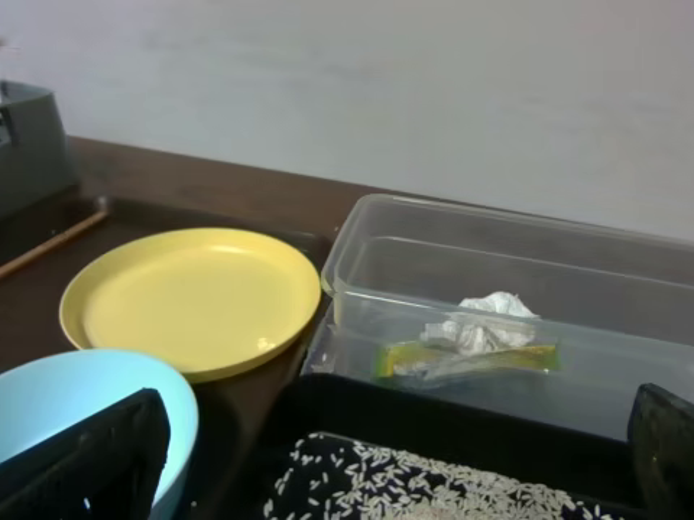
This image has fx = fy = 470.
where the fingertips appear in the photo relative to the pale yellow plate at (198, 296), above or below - Below
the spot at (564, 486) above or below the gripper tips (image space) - Below
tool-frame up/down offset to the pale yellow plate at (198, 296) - Down by 11.4 cm
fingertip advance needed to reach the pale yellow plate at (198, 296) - 25.7 cm
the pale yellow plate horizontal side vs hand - Left
